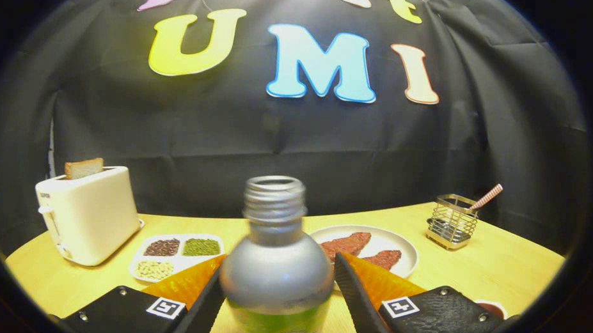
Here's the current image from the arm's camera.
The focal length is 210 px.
Input: Is the divided tray at (178, 253) farther from the camera than the plate at (401, 243), or is it the other way around? Return JSON.
Output: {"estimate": "plate"}
Input: Would you say point (290, 141) is behind point (308, 293), depth-wise, from the camera's view? Return JSON.
Output: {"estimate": true}
Input: Compute the depth of the bottle at (277, 282) in camera coordinates. Use inches. Return JSON.
Output: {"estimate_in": 3.5}
Input: What's the range from the camera to point (380, 31), in inches? Return JSON.
Output: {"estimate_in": 23.1}
